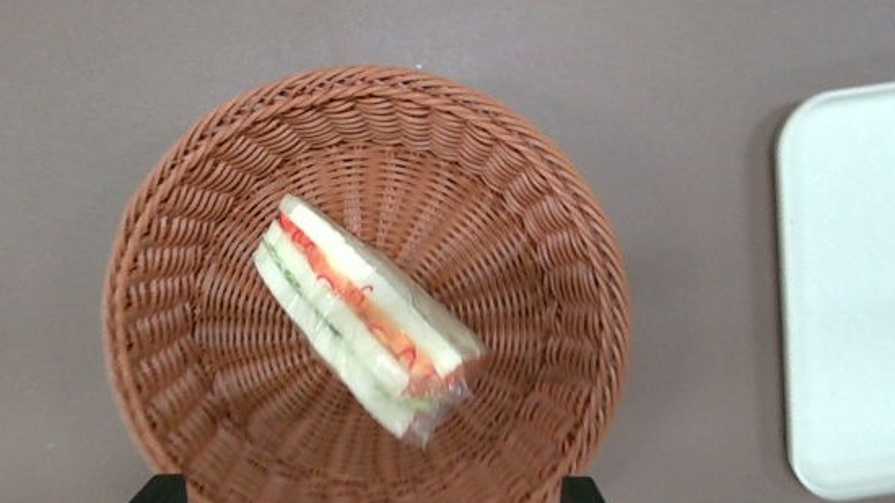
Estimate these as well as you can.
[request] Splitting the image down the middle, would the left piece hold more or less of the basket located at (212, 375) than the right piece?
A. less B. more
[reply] B
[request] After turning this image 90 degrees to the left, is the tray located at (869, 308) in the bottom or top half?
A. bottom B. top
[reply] B
